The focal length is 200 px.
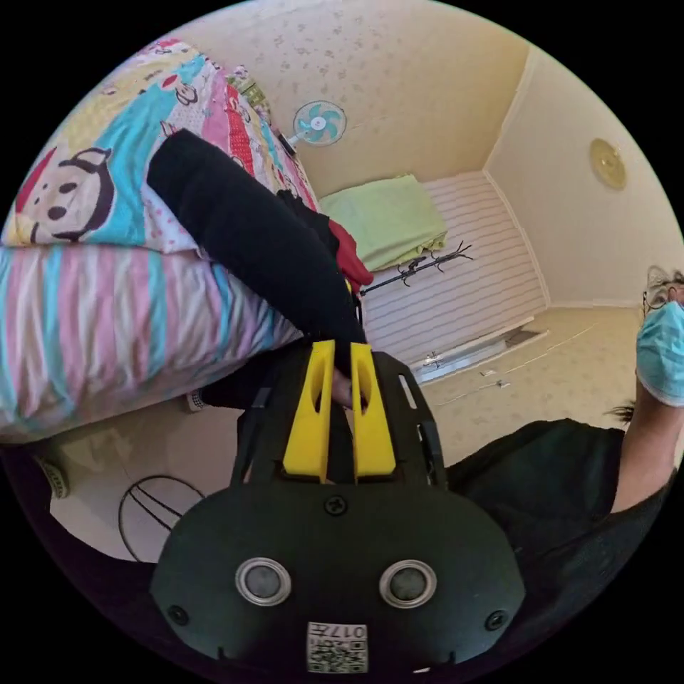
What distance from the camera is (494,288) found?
2.405 m

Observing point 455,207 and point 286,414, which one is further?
point 455,207

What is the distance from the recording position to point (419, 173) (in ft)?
6.798

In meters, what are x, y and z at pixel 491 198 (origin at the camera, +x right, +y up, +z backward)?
(2.321, 2.371, -2.132)

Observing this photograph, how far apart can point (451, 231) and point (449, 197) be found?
605 millimetres

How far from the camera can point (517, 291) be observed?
2301 mm

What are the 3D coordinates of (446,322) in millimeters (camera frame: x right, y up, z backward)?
(1467, 377, -2683)

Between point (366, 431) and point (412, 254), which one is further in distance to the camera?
point (412, 254)

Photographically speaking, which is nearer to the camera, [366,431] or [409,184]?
[366,431]

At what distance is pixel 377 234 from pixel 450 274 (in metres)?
1.231

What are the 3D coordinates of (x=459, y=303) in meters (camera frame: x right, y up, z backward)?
(1.649, 0.652, -2.592)

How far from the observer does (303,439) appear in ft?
0.230

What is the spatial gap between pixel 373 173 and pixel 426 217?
0.883m

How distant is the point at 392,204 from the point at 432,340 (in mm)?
1941

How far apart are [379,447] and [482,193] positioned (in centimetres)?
388.9

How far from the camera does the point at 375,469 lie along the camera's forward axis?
2.42 inches

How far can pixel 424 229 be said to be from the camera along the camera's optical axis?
86.47 inches

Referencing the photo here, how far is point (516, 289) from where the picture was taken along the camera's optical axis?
7.562ft

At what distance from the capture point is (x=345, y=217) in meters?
2.149

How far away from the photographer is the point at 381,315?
115.34 inches

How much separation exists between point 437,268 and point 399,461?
3.081 metres
